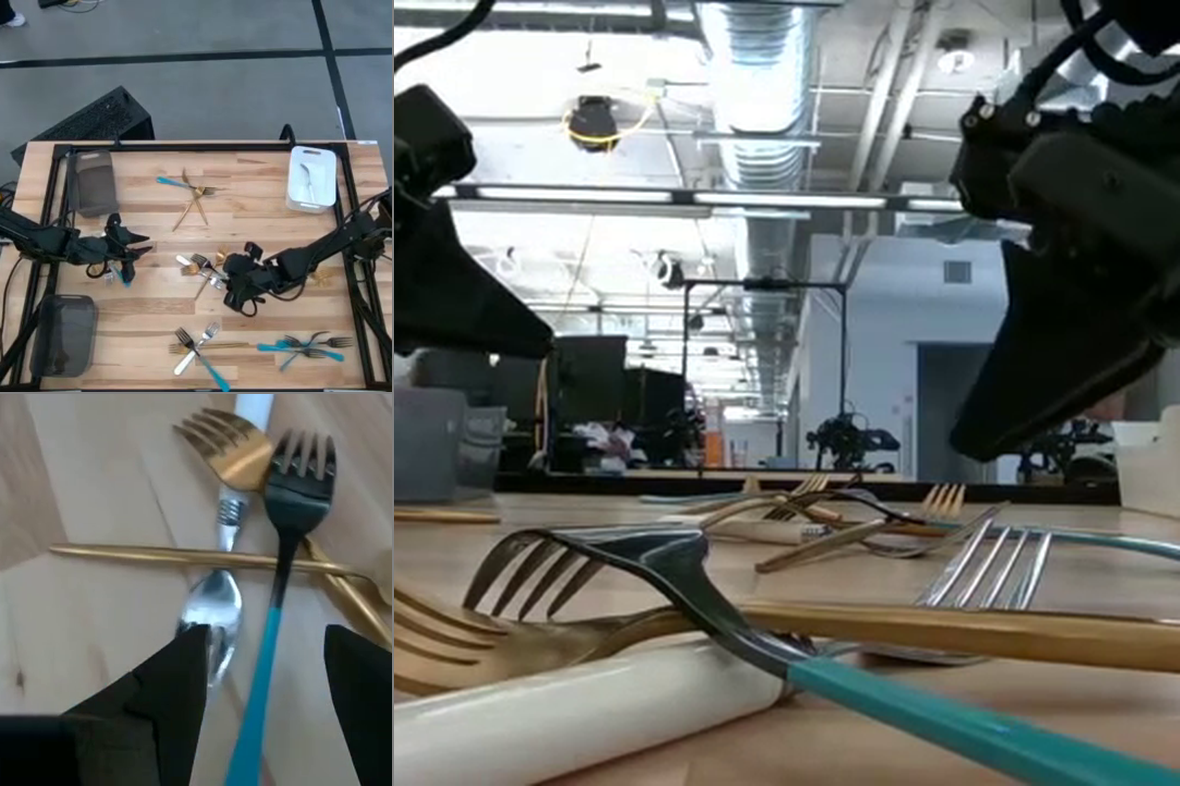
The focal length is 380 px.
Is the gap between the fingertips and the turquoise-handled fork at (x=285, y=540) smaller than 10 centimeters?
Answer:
yes
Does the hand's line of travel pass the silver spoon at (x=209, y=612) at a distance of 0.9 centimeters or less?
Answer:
no
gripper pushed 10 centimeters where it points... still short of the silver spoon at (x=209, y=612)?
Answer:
no
